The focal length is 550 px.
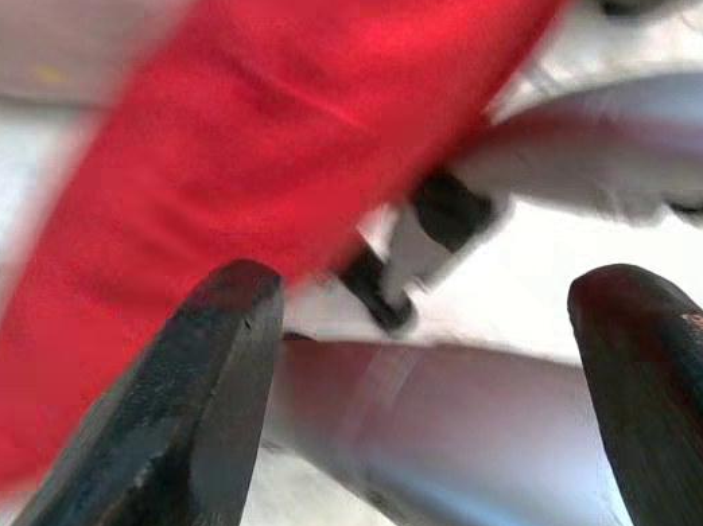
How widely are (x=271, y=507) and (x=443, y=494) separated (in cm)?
55.4

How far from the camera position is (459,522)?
0.661 feet

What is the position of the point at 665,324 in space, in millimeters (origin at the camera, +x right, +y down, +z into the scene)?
(43, 9, 72)

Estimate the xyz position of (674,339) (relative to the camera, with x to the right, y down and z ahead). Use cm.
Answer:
(4.3, 1.0, 6.9)

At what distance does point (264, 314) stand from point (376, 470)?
0.578 ft

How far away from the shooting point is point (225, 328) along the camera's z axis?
0.237 feet

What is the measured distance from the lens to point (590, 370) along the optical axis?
0.09 meters

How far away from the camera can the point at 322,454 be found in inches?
10.75

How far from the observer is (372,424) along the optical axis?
9.77 inches

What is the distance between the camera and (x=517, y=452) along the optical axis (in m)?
0.19

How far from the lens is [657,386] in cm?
6.8

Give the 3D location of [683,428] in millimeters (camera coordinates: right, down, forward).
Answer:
(40, 20, 62)

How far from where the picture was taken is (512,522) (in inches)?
7.35

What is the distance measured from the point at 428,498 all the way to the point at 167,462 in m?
0.18

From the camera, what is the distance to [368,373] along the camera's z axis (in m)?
0.27

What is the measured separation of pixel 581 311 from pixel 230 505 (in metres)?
0.07

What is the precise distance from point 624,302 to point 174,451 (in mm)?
68

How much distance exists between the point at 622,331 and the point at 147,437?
66 mm
